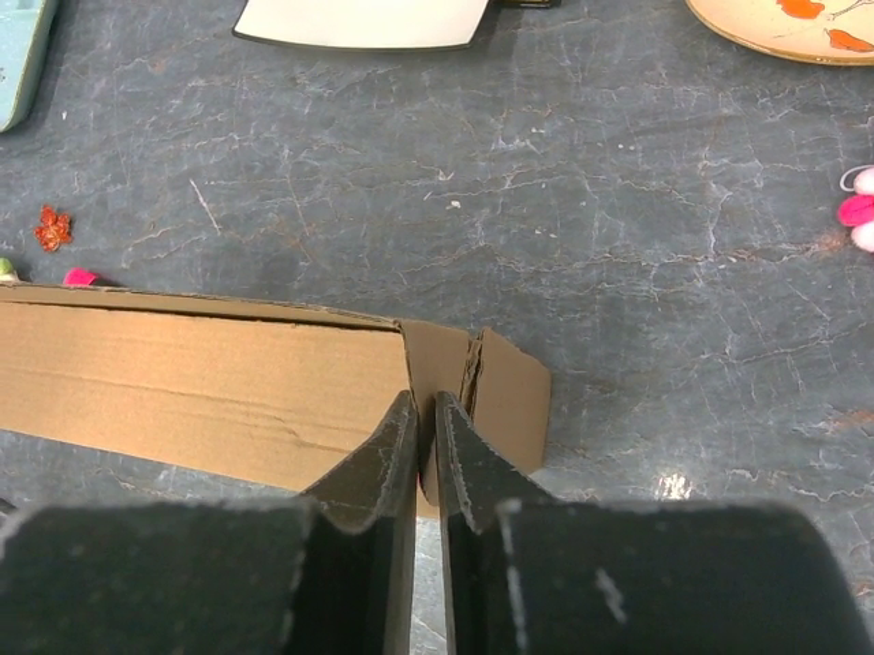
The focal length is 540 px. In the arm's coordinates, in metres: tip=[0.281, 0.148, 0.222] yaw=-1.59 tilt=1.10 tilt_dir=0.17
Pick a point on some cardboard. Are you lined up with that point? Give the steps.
Cardboard: at (247, 389)
Spot straight below the gripper: (428, 403)
Gap right in the picture ≈ -0.078 m
Gap up in the picture ≈ 0.009 m
Picture right, in the arm's axes = (cos(yaw), sin(yaw)) = (cos(-1.59), sin(-1.59)) = (-0.019, -1.000)
Picture up, in the arm's axes = (-sin(yaw), cos(yaw)) = (1.000, -0.019)
Move = gap right × picture right + gap up × picture up = -0.078 × (-0.019, -1.000) + 0.009 × (1.000, -0.019) = (0.010, 0.078) m
Goal = tip + move = (0.281, 0.148) + (0.010, 0.078) = (0.291, 0.226) m
Distance to move = √(0.010² + 0.078²) = 0.079 m
Lined up (within 0.02 m)? 0.079 ≥ 0.02, so no
